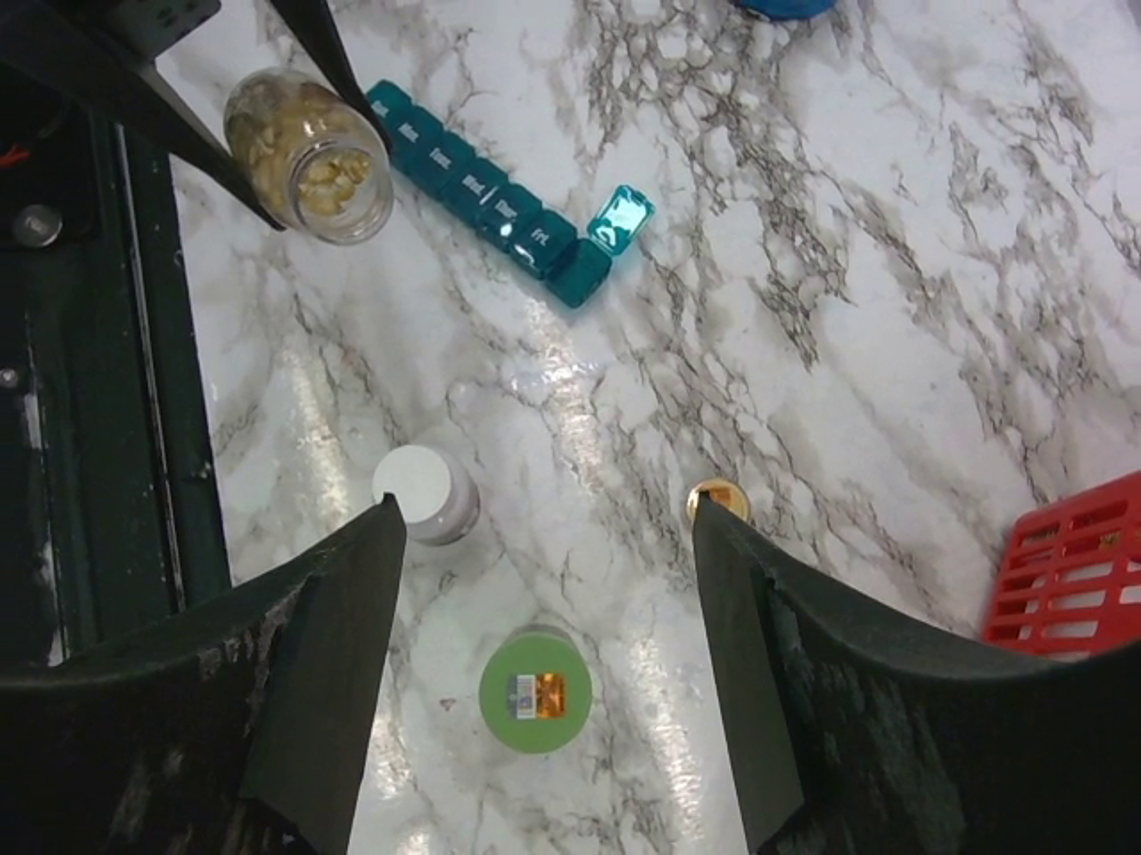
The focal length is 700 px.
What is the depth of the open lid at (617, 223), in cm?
42.2
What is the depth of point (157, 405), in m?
0.43
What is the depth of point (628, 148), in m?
0.48
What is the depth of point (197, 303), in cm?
44.6
